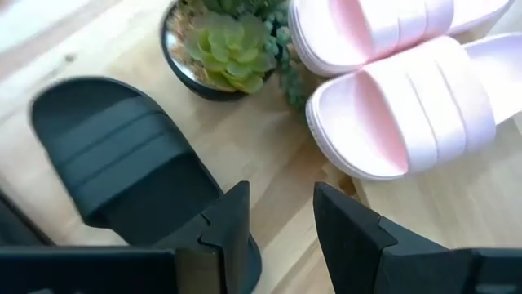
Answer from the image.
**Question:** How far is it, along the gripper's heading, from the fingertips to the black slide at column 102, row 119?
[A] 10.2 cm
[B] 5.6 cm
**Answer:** A

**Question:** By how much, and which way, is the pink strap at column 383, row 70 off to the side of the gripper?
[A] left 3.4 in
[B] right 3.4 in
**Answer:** B

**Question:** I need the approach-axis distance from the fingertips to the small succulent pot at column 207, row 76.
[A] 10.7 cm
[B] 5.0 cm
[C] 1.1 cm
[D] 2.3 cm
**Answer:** A

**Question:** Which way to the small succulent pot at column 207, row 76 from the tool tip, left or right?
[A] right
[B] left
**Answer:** B

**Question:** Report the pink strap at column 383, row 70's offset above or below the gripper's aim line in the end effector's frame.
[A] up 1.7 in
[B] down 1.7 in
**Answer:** A

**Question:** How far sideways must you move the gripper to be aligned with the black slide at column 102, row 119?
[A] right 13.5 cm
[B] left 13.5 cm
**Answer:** B

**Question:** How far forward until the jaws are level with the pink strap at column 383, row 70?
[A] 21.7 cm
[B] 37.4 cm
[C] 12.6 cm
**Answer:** C

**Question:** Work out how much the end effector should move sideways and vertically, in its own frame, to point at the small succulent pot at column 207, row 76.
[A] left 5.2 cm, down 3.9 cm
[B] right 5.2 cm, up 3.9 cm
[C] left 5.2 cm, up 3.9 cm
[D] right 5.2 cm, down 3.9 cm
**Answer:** C

